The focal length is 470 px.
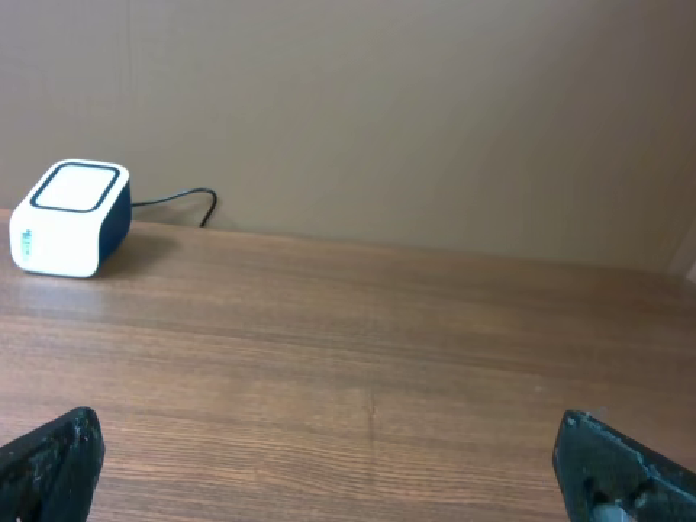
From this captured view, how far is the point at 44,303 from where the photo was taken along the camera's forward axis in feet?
1.388

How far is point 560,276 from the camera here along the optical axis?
63.5cm

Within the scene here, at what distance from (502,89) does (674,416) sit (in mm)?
386

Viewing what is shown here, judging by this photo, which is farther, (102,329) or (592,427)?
(102,329)

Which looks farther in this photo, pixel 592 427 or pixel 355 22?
pixel 355 22

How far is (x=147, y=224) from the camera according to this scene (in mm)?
608

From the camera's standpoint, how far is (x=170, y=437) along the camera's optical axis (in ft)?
1.023

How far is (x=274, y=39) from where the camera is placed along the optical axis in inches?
20.97

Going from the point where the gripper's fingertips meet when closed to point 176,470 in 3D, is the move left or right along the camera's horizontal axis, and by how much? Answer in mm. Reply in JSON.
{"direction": "left", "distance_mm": 104}

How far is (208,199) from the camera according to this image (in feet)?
2.009

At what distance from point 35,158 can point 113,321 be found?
30.9cm

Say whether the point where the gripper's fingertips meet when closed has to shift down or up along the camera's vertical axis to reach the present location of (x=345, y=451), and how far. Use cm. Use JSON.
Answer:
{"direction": "down", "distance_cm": 9.6}

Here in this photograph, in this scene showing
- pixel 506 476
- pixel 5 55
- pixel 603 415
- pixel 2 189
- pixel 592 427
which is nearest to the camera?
pixel 592 427

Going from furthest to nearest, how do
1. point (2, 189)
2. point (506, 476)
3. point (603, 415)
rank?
point (2, 189)
point (603, 415)
point (506, 476)

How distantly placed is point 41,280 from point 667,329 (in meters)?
0.676

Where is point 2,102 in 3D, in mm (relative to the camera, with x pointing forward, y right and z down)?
(547, -419, -192)

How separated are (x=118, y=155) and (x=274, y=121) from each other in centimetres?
20.5

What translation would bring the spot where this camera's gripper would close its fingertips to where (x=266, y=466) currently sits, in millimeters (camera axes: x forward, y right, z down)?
(207, -49, 98)

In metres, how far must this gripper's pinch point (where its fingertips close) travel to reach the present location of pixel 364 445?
0.254

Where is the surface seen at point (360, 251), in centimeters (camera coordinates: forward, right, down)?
(61.8, 1.5, -1.2)

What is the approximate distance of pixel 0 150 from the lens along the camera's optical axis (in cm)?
57.2

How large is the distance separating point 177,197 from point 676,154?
2.115 feet

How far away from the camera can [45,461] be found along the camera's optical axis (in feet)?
0.245

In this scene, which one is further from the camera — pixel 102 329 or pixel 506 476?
pixel 102 329

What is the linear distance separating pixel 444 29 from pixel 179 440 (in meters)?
0.498

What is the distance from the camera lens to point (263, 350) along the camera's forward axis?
0.409 m

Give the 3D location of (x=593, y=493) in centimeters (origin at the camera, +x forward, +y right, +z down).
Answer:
(8.4, 4.3, 4.1)
